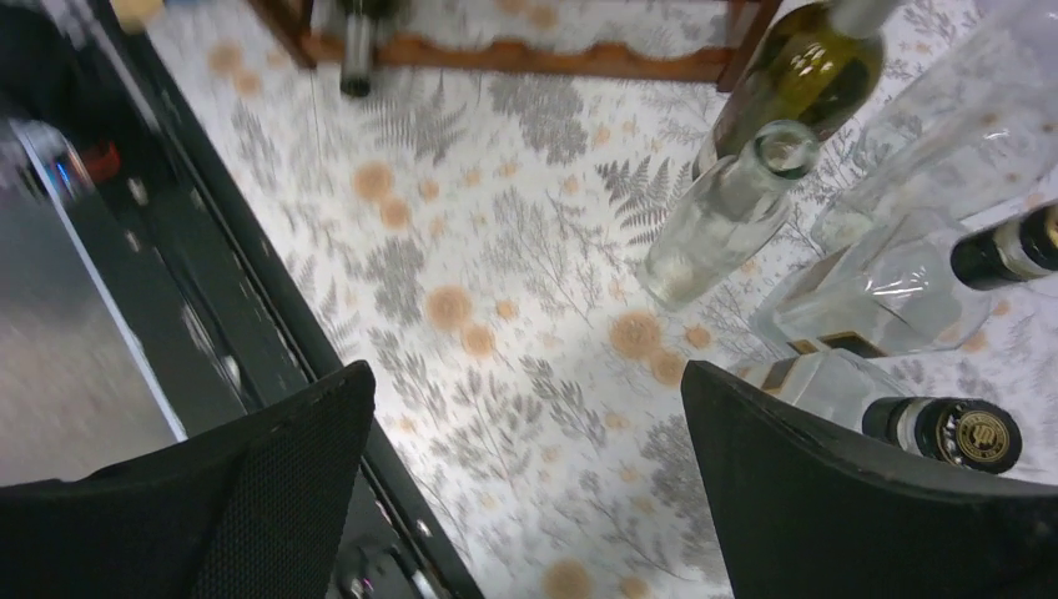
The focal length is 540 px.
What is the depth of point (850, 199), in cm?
46.4
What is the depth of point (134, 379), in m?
0.50
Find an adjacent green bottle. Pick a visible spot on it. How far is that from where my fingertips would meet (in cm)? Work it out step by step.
Where the fingertips would meet: at (531, 372), depth ≈ 14.9 cm
Adjacent green bottle: at (810, 80), depth ≈ 31.0 cm
Forward = object depth − fingertip depth = 31.0 − 14.9 = 16.1 cm
Right of the fingertips ≈ 16.1 cm
Down from the fingertips ≈ -14.9 cm
Total distance = √(forward² + right² + down²) = √(16.1² + 16.1² + (-14.9)²) = 27.2 cm
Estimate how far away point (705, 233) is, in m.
0.30
